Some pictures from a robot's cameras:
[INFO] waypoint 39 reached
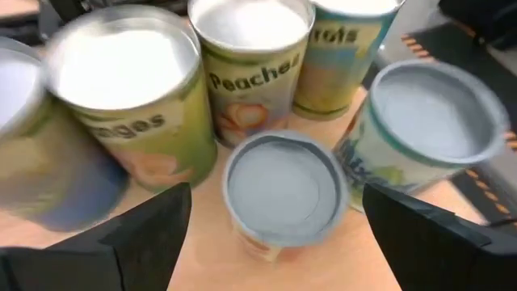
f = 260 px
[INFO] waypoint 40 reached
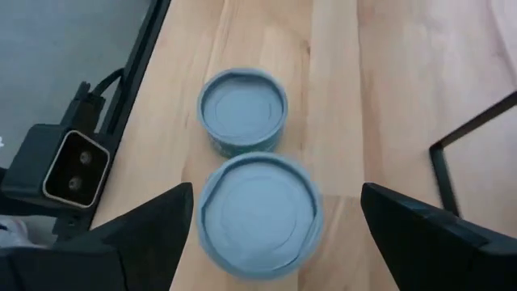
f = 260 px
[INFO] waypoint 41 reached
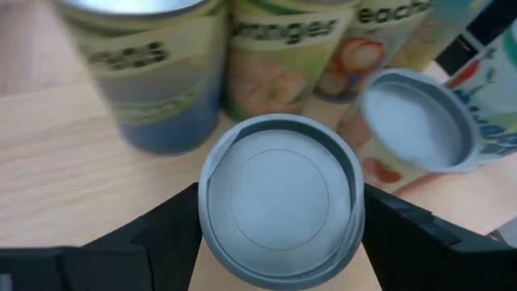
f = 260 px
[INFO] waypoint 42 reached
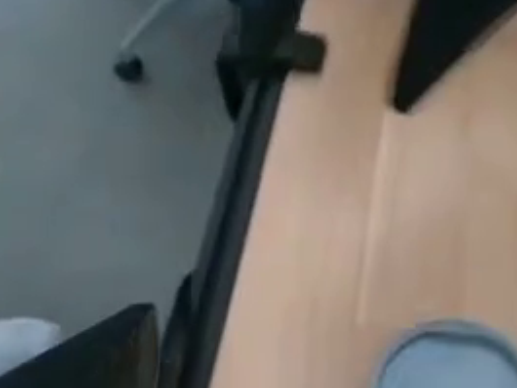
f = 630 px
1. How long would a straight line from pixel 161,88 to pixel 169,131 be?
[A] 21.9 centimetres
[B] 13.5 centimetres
B
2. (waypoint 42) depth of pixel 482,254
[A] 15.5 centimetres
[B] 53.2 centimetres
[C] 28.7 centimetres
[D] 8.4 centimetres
C
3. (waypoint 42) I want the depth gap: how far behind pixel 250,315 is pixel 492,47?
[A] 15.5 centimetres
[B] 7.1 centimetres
B
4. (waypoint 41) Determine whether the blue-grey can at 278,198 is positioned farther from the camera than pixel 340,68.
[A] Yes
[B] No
B
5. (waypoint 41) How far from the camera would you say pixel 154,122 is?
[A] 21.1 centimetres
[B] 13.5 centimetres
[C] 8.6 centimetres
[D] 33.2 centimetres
B
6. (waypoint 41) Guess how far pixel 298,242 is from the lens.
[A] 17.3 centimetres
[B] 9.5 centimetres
B
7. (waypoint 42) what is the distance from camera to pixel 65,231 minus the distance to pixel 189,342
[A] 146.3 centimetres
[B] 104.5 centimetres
B
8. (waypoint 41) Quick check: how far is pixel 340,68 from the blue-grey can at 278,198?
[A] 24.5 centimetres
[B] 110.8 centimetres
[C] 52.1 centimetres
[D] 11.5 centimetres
D
